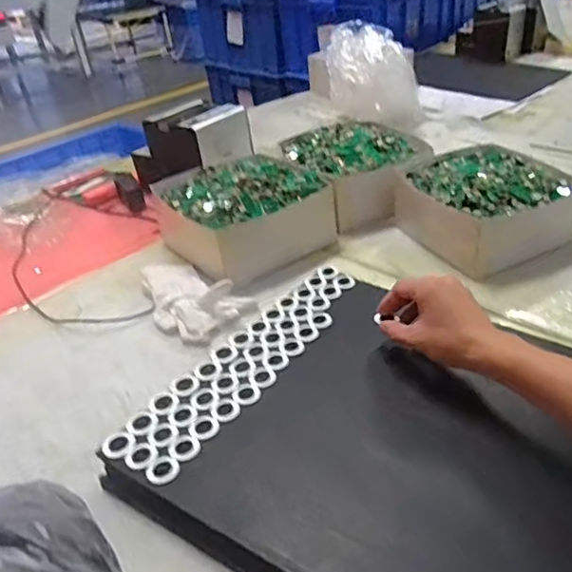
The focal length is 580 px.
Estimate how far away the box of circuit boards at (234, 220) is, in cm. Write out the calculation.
Opposite edges: (156, 218), (336, 218)
Real size ~ 27.5 cm
Apparent size = 336 - 156 = 180 px
Distance from the camera = focal length * real size / apparent size = 580 * 27.5 / 180 = 88.6 cm
